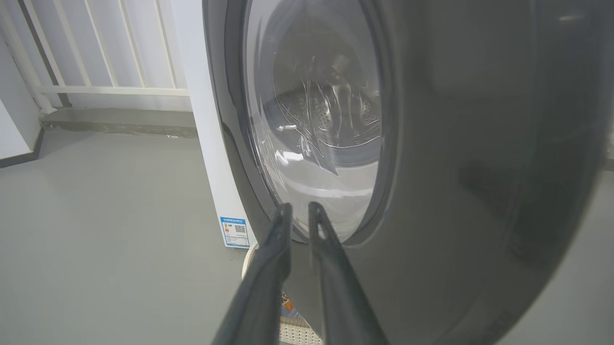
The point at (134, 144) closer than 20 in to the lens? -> No.
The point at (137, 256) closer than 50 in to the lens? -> Yes.
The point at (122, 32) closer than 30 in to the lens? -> No.
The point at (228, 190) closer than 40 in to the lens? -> Yes.
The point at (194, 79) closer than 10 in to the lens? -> No.
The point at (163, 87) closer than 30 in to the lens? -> No.
